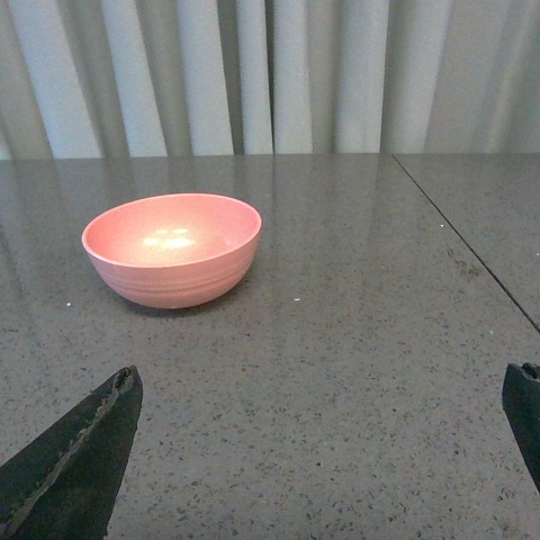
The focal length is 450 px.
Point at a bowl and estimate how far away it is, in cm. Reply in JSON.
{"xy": [173, 250], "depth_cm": 40.9}
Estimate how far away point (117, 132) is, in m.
0.729
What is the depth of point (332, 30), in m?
0.649
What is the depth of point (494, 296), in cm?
35.2
